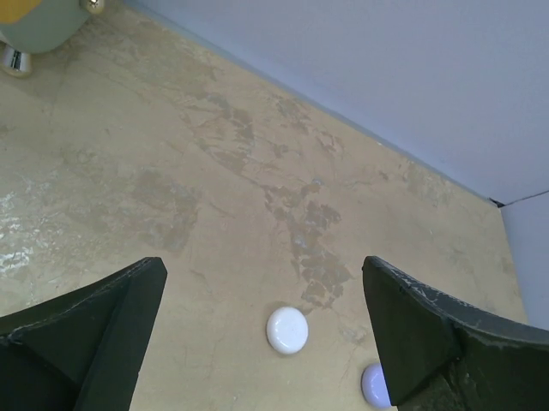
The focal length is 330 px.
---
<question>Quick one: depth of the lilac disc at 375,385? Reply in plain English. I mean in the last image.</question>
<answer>The depth is 39.9 centimetres.</answer>
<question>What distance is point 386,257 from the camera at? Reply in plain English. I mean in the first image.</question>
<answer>The depth is 51.4 centimetres.</answer>
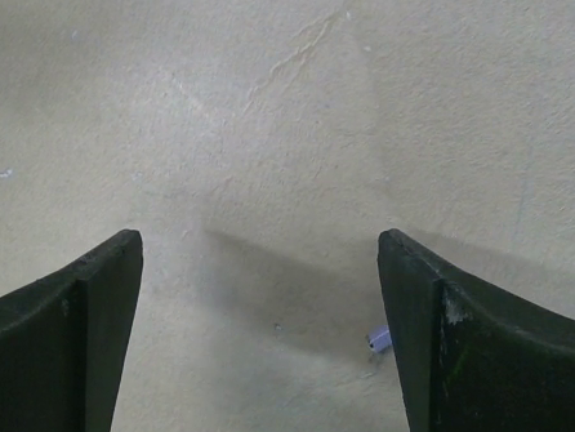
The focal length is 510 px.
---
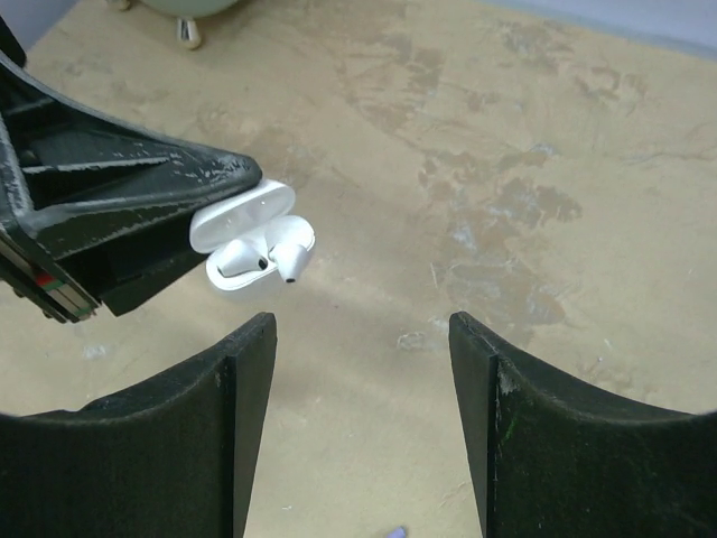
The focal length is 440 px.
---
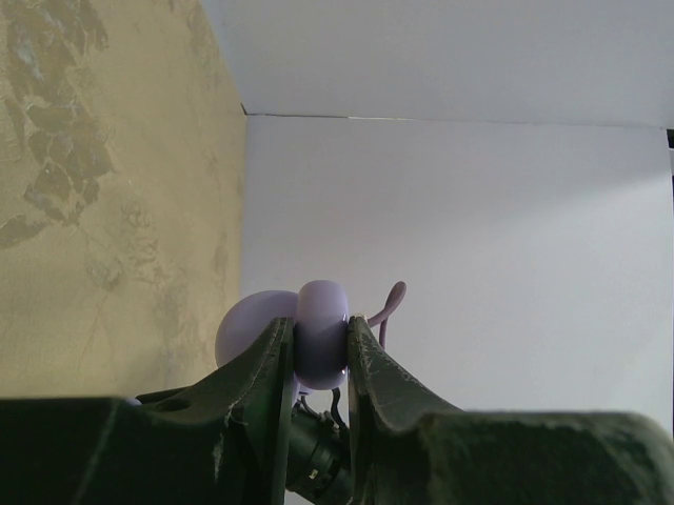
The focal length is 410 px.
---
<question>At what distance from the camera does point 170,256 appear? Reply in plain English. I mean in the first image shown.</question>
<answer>Somewhere near 33.9 centimetres.</answer>
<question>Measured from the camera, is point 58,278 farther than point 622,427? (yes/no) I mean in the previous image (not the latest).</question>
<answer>Yes</answer>
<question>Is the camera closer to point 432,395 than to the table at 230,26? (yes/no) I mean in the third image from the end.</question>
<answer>Yes</answer>
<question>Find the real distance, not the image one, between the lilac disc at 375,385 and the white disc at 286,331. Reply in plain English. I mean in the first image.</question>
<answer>Just about 14.1 centimetres.</answer>
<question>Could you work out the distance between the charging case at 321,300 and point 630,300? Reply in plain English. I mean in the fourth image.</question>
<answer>The distance is about 95.0 centimetres.</answer>
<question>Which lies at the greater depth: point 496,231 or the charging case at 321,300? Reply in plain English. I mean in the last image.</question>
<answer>Point 496,231 is the farther one.</answer>
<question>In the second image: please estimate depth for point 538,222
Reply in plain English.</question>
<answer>Point 538,222 sits about 15.3 centimetres away.</answer>
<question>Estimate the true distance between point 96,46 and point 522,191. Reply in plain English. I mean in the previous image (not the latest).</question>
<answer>My estimate is 47.6 centimetres.</answer>
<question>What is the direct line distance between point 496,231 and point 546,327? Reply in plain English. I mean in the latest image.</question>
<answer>Roughly 22.1 centimetres in a straight line.</answer>
